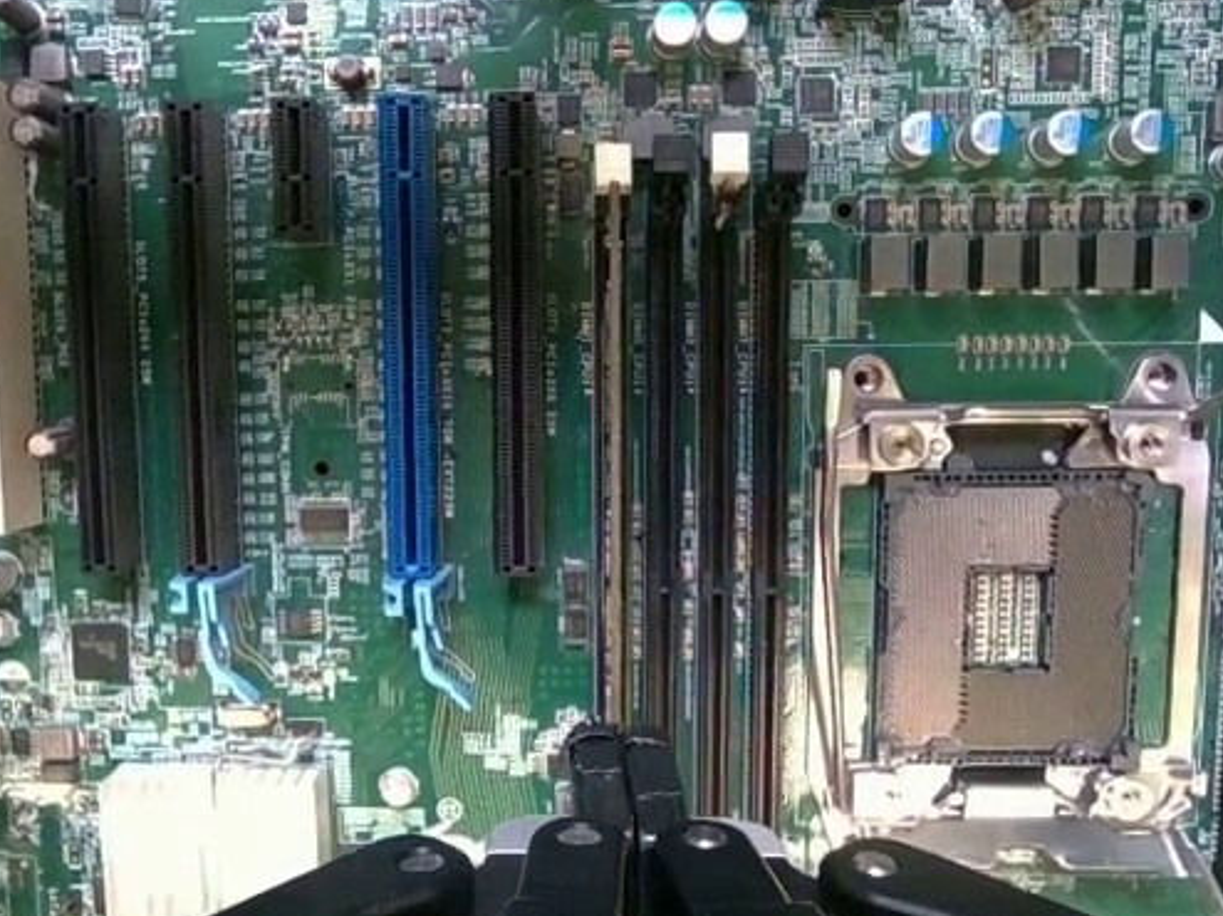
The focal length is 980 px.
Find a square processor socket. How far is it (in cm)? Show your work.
Pixel: (1006, 575)
Edge pixels: (1005, 759), (1014, 477)
Size in pixels = √((1014 − 1005)² + (759 − 477)²) = 282 px
Physical size ≈ 5.6 cm
Distance = focal length × physical size ÷ size in pixels = 980 × 5.6 ÷ 282 = 19.5 cm
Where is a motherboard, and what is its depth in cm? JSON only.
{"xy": [432, 328], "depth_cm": 18.7}
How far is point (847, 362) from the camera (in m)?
0.188
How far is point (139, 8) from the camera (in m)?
0.187
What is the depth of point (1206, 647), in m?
0.190
